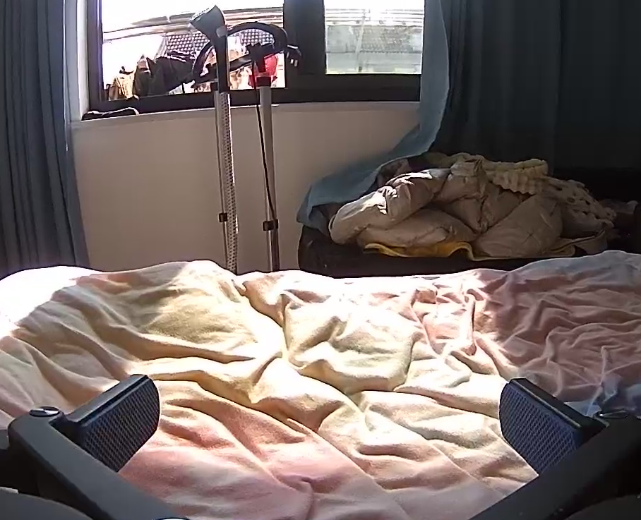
The range from the camera to the surface at column 413, row 115 is one hundred seventy-eight centimetres.
Straight-line distance, the surface at column 413, row 115 to the surface at column 199, row 316: one hundred forty-three centimetres.
Looking through the camera, the surface at column 220, row 137 is about one hundred forty-six centimetres away.
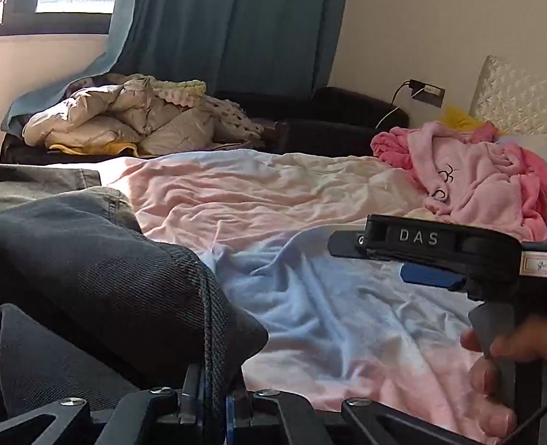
The range from the camera to the surface at column 266, row 253 is forty-seven centimetres.
Straight-line distance, the surface at column 434, row 47 to the surface at column 266, row 253: one hundred fifty-five centimetres.
Looking through the camera, the surface at column 404, row 197 is about eighty-five centimetres away.
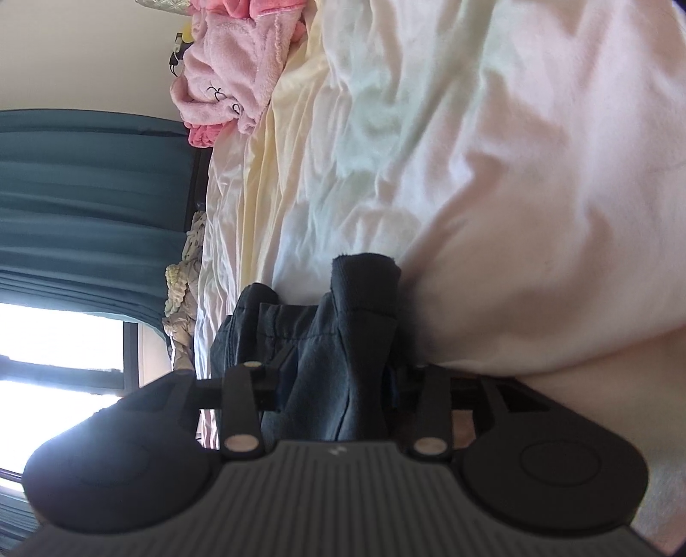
The range from the camera to the surface at column 106, row 387 is one hundred forty-two centimetres.
Straight-line distance, the surface at column 106, row 387 to the surface at column 114, row 324: thirty-nine centimetres.
Looking through the camera, the surface at column 428, row 162 is about fourteen centimetres away.
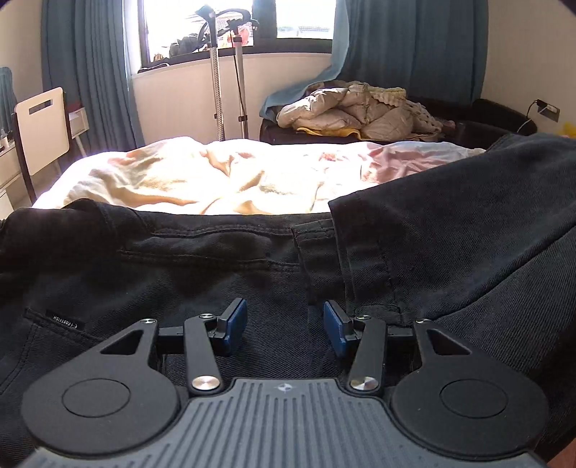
The range from the camera to the surface at column 305, row 23 is one hundred twenty-nine centimetres.
Straight-line distance, the surface at column 184, row 95 to the surface at column 319, row 124: eighty-nine centimetres.
Looking through the camera, the surface at column 223, row 185 is about thirty-eight centimetres away.
